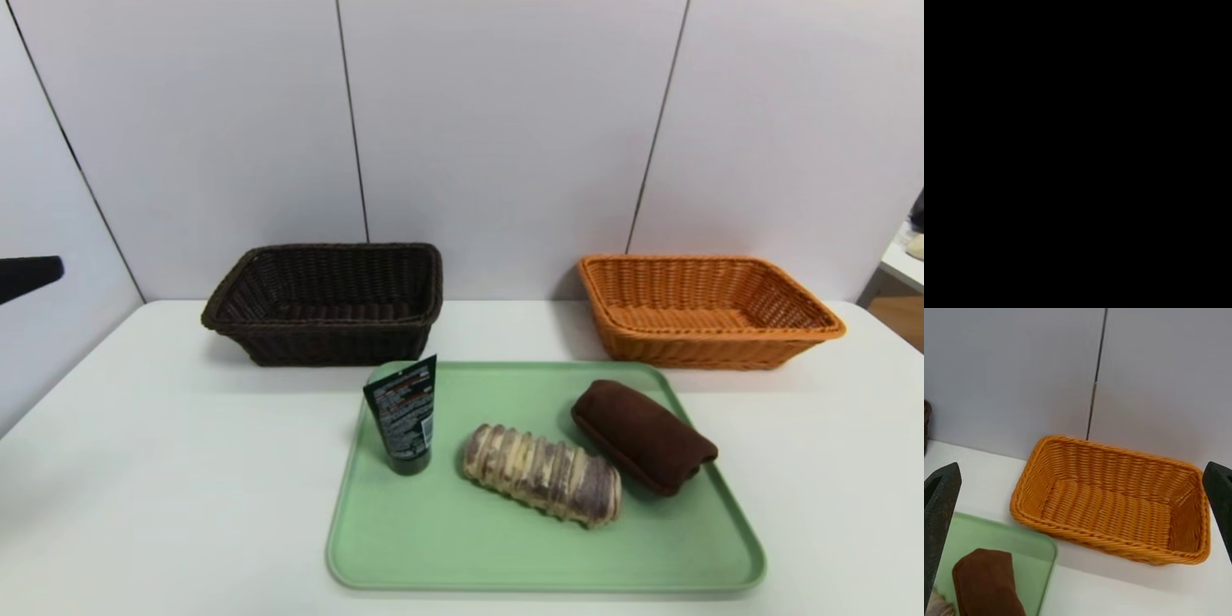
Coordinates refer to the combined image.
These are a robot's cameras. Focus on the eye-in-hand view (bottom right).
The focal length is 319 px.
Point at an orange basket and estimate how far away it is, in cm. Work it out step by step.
Pixel: (1100, 538)
Opposite edges: (1018, 480), (1210, 522)
Size in pixels = sqrt((1210 - 1018)^2 + (522 - 480)^2) = 197 px
True size: about 29.9 cm
Distance = focal length * true size / size in pixels = 319 * 29.9 / 197 = 48.4 cm
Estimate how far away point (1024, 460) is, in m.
0.66
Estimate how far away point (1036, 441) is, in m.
0.61
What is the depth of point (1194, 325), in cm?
39.0
